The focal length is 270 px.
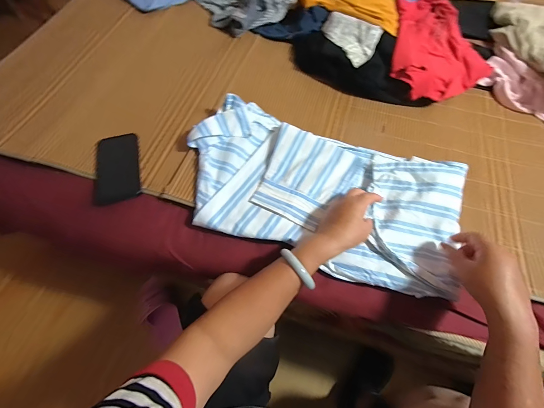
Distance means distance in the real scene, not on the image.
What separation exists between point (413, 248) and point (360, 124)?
30.5 centimetres

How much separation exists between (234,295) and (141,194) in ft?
0.909

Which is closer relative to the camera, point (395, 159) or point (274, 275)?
point (274, 275)

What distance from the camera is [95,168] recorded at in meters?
0.541

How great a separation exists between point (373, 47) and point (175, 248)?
61.2 cm

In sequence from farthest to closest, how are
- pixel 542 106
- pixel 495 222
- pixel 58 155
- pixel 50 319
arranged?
pixel 50 319
pixel 542 106
pixel 58 155
pixel 495 222

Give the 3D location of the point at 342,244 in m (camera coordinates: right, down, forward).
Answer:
(0.108, 0.063, 0.401)

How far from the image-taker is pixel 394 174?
515 millimetres

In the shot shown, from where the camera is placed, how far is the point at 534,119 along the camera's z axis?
622mm

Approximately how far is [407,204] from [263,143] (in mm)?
308

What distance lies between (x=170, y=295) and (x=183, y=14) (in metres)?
0.835

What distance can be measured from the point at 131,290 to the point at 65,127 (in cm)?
50.6

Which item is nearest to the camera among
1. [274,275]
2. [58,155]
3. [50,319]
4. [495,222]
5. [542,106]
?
[274,275]

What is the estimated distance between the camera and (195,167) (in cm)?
54.3

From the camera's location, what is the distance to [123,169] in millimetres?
532

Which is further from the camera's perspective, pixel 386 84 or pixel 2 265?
pixel 2 265

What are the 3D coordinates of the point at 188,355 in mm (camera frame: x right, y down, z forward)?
(-100, 182, 318)

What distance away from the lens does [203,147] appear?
0.541m

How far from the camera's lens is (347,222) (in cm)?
41.1

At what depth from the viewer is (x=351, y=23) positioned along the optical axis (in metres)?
0.639

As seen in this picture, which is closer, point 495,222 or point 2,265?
point 495,222

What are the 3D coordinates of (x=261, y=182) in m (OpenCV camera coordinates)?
(-0.019, -0.041, 0.525)

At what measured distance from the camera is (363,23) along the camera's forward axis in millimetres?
624
